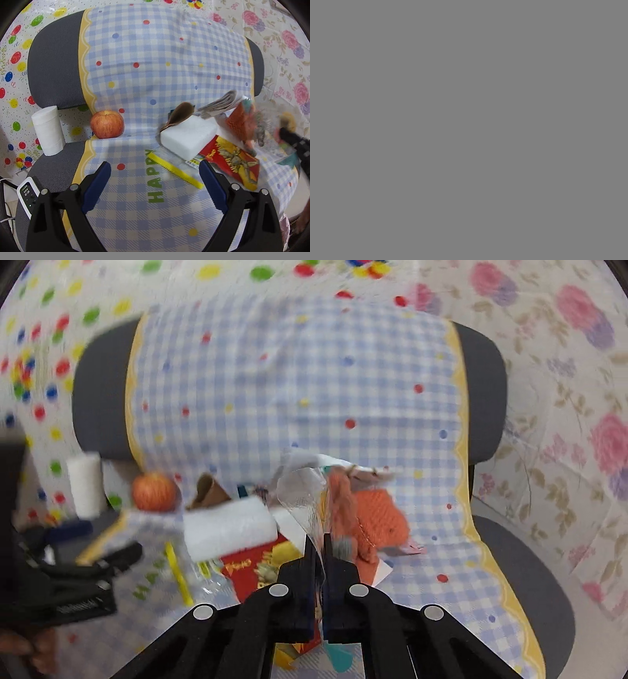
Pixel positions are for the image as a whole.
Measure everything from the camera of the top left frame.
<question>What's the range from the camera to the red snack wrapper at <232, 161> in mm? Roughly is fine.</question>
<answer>Estimated at 182 mm.</answer>
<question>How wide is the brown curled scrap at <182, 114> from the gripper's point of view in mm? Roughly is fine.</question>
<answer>Maybe 24 mm.</answer>
